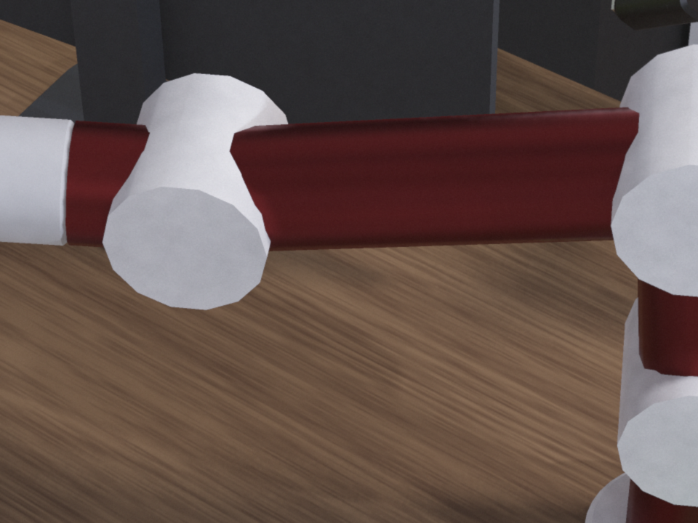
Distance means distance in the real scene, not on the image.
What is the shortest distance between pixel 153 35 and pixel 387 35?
18.4 cm

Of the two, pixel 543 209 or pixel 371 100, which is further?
pixel 371 100

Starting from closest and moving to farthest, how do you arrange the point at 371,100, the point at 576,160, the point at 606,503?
the point at 576,160, the point at 606,503, the point at 371,100

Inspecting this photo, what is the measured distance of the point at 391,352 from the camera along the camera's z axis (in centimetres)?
155.6

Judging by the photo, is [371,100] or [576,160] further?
[371,100]

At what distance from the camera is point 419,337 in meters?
1.57

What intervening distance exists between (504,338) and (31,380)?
313 millimetres

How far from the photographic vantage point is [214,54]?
1.58 m

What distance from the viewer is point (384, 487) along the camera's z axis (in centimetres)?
146.9

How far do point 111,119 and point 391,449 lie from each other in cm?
32.2

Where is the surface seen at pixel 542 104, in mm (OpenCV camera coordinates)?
(143, -117, 1745)

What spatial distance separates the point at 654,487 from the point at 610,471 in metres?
0.18

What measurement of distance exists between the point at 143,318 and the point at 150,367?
0.155ft

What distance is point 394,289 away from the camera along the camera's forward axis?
1601mm

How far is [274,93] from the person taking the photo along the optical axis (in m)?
1.57

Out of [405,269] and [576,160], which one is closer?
[576,160]

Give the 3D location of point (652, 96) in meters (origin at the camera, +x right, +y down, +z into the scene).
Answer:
(0.154, -0.083, 1.195)

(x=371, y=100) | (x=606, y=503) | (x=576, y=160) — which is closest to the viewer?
(x=576, y=160)

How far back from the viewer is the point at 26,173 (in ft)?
4.12

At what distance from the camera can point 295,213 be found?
1.24 meters

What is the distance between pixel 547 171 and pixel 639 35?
1853mm

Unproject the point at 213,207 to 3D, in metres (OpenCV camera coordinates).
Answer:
(-0.071, -0.028, 1.233)

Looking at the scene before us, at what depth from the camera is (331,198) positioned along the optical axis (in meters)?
1.23
